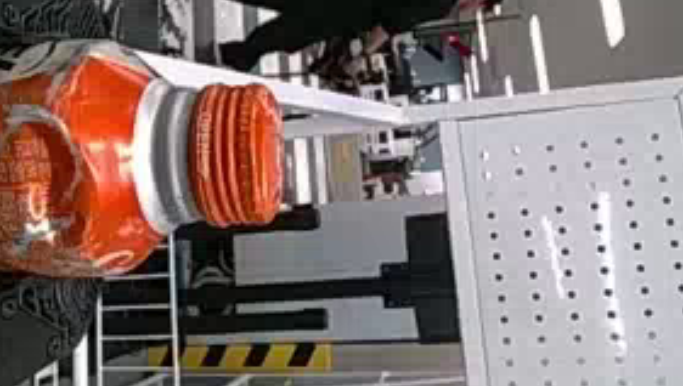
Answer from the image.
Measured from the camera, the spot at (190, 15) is 2.97 metres away.
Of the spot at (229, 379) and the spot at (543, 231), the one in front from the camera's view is the spot at (543, 231).
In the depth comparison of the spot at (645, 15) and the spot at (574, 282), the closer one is the spot at (574, 282).
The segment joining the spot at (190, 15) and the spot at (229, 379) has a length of 2.05 metres.
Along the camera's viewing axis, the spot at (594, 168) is 0.42 metres out.
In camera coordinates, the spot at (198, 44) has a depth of 3.04 metres.
